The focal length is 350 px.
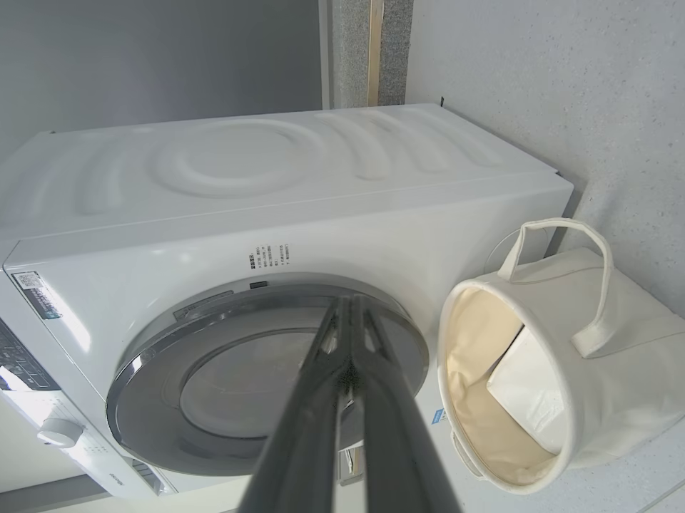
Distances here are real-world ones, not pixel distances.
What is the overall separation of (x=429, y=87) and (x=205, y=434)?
39.26 inches

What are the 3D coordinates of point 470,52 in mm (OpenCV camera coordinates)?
(282, -450, 795)

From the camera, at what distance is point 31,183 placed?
51.1cm

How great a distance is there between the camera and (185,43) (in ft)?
4.094

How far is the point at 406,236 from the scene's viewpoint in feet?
1.646

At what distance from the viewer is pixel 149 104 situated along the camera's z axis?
1312 millimetres

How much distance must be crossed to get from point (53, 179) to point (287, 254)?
364 mm

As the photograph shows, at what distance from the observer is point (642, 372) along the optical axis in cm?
36.0

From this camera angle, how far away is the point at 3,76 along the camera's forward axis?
113.8 centimetres

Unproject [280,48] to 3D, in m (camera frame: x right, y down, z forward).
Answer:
(-0.227, -0.755, 1.338)

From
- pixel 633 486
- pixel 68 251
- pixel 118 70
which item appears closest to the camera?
pixel 68 251

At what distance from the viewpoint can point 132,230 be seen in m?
0.421

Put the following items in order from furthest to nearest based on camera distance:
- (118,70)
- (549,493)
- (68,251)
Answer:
(118,70), (549,493), (68,251)

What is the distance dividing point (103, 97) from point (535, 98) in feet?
4.421

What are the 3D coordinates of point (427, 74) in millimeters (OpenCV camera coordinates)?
(230, -495, 985)

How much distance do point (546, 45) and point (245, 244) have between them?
23.60 inches

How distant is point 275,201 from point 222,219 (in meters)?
0.071

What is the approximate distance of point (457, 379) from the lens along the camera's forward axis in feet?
2.103

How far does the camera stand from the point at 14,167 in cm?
55.6

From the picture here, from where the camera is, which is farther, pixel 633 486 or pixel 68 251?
pixel 633 486

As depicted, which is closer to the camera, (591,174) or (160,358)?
(160,358)

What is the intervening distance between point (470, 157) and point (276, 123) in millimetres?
377

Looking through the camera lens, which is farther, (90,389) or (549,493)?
(549,493)
